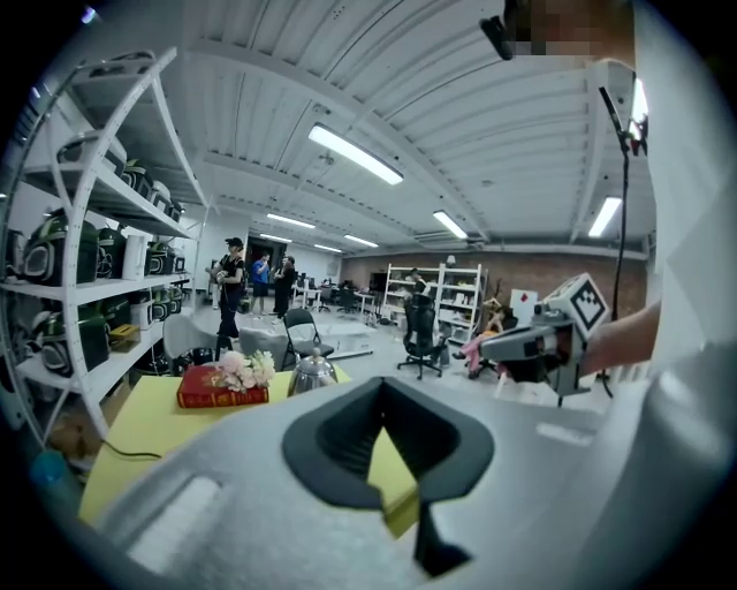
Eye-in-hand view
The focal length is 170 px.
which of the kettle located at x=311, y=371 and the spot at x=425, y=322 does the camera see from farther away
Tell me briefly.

The spot at x=425, y=322 is the farther one.

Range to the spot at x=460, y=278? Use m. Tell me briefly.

4.19 meters or so.

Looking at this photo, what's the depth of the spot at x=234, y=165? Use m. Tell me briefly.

Close to 1.93 meters.

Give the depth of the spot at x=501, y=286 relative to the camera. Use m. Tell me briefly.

That's 3.46 meters.

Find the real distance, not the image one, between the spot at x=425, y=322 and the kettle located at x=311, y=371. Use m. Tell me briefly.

I get 1.98 meters.

